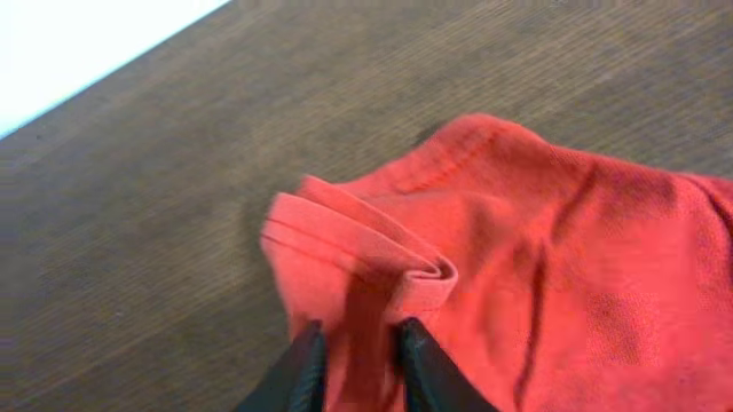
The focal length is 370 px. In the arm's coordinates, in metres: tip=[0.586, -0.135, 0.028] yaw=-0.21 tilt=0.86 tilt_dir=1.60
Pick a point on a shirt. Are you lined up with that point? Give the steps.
Shirt: at (361, 333)
Spot straight below the gripper: (372, 339)
Gap right in the image ≈ -0.003 m
Gap up in the image ≈ 0.001 m
Image right, in the arm's axes = (cos(yaw), sin(yaw)) = (cos(-0.21), sin(-0.21)) = (0.978, -0.208)
Image up, in the arm's axes = (-sin(yaw), cos(yaw)) = (0.208, 0.978)
Move = gap right × image right + gap up × image up = -0.003 × (0.978, -0.208) + 0.001 × (0.208, 0.978) = (-0.003, 0.002) m
Goal = tip + move = (0.586, -0.135) + (-0.003, 0.002) = (0.583, -0.133) m
Length of the move = √((-0.003)² + 0.002²) = 0.004 m
Lined up (within 0.02 m)? 0.004 < 0.02, so yes
